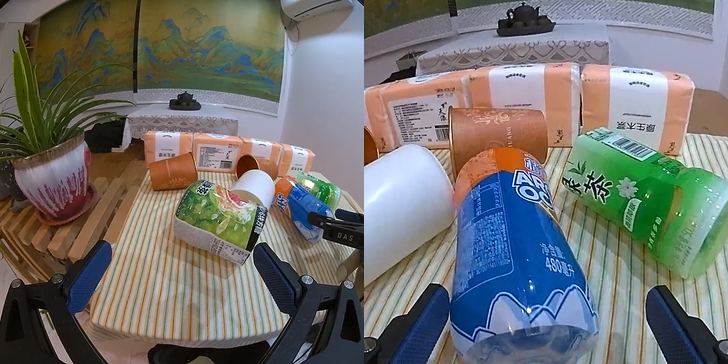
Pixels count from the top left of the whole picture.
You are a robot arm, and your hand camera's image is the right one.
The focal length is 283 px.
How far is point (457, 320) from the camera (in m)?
0.106
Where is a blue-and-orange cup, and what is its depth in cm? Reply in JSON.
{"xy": [518, 259], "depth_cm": 11.3}
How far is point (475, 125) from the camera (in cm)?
22.5
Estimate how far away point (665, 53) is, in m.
1.330
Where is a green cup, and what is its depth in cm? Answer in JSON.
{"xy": [655, 199], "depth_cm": 15.3}
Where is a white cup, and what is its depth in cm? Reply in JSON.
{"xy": [385, 208], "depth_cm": 15.6}
